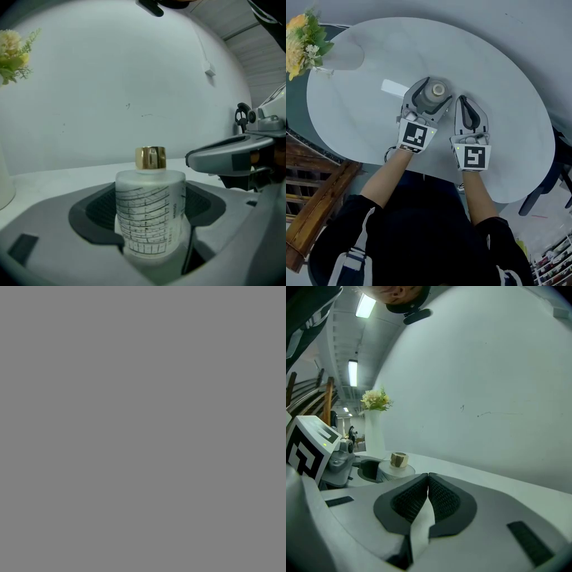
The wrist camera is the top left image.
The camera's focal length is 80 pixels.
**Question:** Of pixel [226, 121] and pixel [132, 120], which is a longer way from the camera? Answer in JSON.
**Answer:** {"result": "pixel [226, 121]"}

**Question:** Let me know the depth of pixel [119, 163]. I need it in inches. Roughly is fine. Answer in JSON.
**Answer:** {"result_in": 12}

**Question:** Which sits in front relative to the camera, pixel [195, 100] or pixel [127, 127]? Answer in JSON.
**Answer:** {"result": "pixel [127, 127]"}

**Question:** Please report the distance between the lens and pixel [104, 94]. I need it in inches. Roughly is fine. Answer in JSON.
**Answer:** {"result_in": 10}

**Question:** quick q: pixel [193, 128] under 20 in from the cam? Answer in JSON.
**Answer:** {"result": true}

